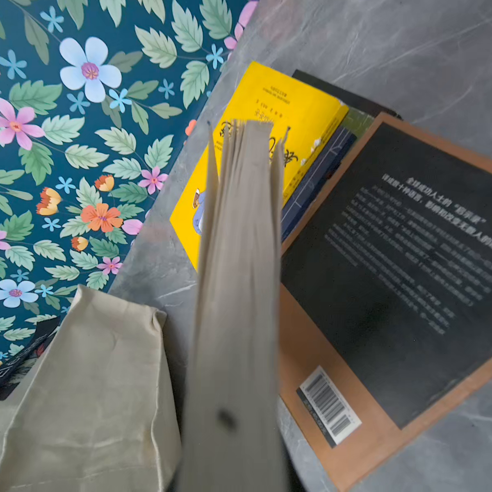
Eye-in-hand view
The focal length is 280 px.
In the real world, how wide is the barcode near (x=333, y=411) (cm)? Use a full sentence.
From the image, the width of the barcode near (x=333, y=411) is estimated at 2.3 cm.
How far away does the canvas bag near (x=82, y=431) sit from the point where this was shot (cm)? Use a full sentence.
In this image, the depth of the canvas bag near (x=82, y=431) is roughly 28.0 cm.
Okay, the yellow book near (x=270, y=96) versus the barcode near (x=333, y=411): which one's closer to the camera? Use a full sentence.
Of the yellow book near (x=270, y=96) and the barcode near (x=333, y=411), the shallower in depth is the barcode.
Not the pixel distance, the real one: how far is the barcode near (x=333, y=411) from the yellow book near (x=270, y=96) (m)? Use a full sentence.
The segment joining the barcode near (x=333, y=411) and the yellow book near (x=270, y=96) has a length of 0.253 m.
